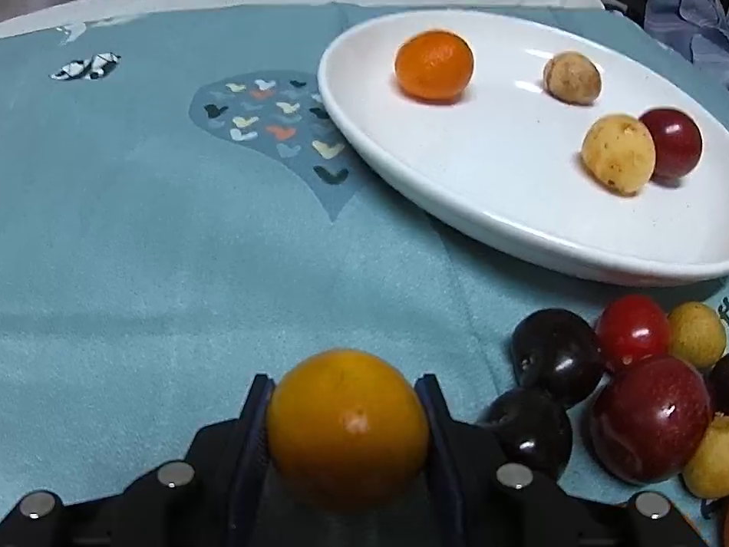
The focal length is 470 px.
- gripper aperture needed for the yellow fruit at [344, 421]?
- 1.4 in.
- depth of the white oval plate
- 8.4 in.
